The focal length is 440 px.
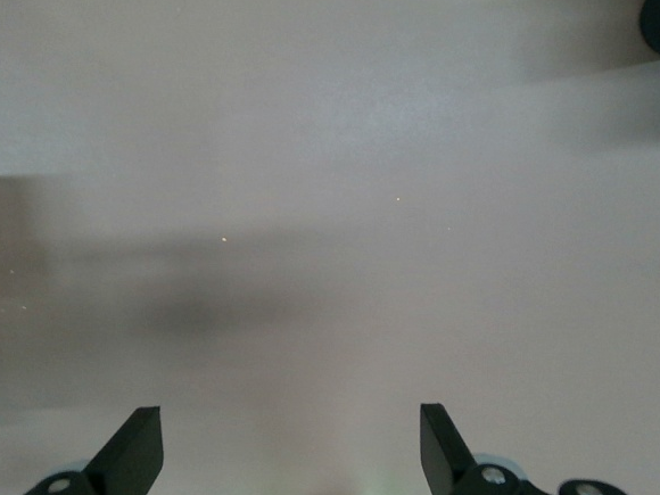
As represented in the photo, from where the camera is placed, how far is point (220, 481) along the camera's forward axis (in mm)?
688

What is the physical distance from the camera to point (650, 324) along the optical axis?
64.2cm

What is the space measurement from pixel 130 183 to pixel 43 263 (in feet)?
0.581

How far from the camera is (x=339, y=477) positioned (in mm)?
687

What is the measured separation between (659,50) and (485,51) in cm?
21.1

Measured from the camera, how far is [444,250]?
2.035 feet

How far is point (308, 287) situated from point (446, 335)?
21.3 centimetres

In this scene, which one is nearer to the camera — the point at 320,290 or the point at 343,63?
the point at 343,63

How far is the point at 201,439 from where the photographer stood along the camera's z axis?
67.3 centimetres

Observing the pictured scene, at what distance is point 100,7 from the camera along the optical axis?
0.557 m

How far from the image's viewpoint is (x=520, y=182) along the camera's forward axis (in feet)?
1.978

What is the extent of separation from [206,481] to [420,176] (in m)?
0.574

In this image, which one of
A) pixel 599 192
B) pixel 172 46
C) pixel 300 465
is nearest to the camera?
pixel 172 46

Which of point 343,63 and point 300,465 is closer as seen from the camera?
point 343,63

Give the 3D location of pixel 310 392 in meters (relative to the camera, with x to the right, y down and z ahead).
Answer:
(-0.030, 0.218, 0.659)

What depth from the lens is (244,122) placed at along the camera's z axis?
23.04 inches

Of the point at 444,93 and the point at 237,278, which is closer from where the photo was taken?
the point at 444,93

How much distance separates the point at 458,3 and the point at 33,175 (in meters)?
0.610

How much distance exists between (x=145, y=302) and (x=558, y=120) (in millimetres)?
624

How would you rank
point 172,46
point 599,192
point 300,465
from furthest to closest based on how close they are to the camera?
point 300,465, point 599,192, point 172,46

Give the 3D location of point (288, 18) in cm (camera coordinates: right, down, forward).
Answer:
(-5.3, -29.2, 56.2)

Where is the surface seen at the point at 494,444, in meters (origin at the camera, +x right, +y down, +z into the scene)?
(0.254, 0.304, 0.677)

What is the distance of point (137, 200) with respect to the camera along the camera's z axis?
60.4 centimetres
